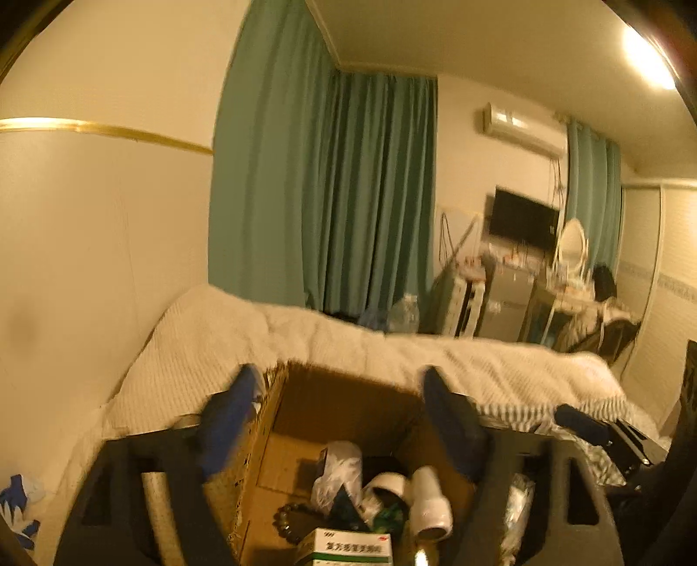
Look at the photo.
[request] What's the range from the camera to pixel column 525, row 154? Answer in feet. Round it. Just the number.
[reply] 6
[request] How much distance separates the camera from pixel column 430, row 218? Answer in feet. Round it. Just the number.
[reply] 7
[request] Figure out whether pixel column 314, row 162 or pixel column 370, row 251 is nearer the camera.
[reply] pixel column 314, row 162
[request] is the camera less than 10 feet away from pixel column 340, row 112
Write 1 for yes and 0 for no.
[reply] 1
[request] Which one is deeper in the image, pixel column 394, row 198 or pixel column 304, row 460?
[reply] pixel column 394, row 198
[request] In the actual world, pixel column 370, row 251 is how far from pixel column 430, row 218? Answer in feet. Round it. Just the number.
[reply] 2
